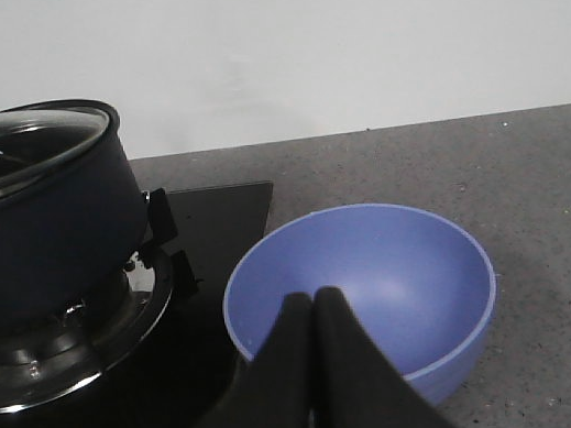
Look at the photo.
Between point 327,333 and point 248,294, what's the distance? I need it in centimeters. 24 cm
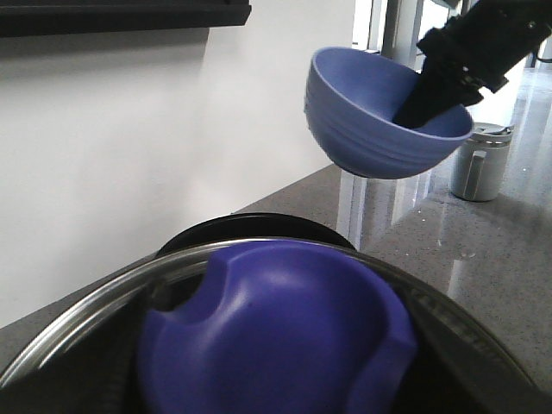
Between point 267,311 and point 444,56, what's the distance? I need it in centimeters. 34 cm
